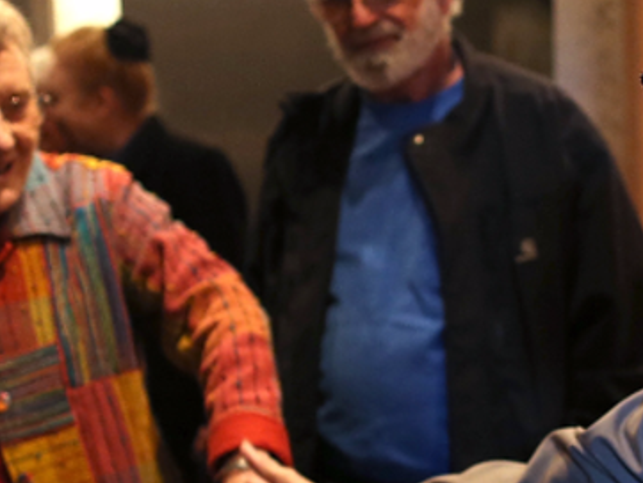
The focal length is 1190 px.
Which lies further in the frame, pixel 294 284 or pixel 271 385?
pixel 294 284

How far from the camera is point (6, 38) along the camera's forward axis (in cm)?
207

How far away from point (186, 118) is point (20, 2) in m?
0.61

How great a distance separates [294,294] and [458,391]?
44 cm

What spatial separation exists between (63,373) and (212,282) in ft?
1.00

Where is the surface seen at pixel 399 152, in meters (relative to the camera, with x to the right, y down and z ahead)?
(0.17, -0.19, 2.54)

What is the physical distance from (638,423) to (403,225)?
0.97m

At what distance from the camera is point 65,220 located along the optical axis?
6.96 feet

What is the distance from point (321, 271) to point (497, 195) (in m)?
0.40

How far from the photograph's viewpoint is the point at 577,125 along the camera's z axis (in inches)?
96.3

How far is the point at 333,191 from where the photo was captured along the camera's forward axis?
2.58 meters

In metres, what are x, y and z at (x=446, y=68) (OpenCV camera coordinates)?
(0.27, -0.38, 2.60)

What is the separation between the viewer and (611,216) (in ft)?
7.83

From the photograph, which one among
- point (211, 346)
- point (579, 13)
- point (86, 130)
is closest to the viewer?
point (211, 346)

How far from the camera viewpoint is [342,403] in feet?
7.96

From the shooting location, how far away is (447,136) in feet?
8.14

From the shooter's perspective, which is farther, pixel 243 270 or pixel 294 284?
pixel 243 270

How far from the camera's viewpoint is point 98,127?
3.08 meters

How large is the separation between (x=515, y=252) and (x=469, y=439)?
15.4 inches

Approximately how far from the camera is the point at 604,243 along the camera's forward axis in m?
2.37

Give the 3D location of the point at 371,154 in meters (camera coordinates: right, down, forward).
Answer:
(0.11, -0.19, 2.58)

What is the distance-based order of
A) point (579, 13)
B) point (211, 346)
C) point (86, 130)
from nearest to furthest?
point (211, 346), point (86, 130), point (579, 13)
